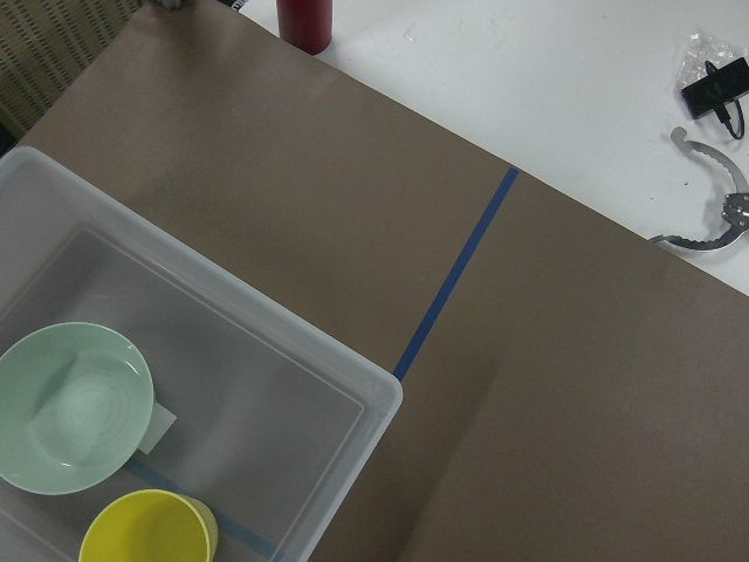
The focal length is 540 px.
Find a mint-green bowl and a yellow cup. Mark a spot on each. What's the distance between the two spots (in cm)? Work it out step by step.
Mint-green bowl: at (76, 385), depth ≈ 42.6 cm
Yellow cup: at (149, 526), depth ≈ 39.6 cm
Difference in the image plane ≈ 11.9 cm
Depth difference = 42.6 - 39.6 = 3.0 cm
Straight-line distance = √(difference in the image plane² + depth difference²) = √(11.9² + 3.0²) = 12.3 cm
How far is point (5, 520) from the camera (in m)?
0.395
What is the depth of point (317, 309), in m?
0.462
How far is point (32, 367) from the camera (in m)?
0.425
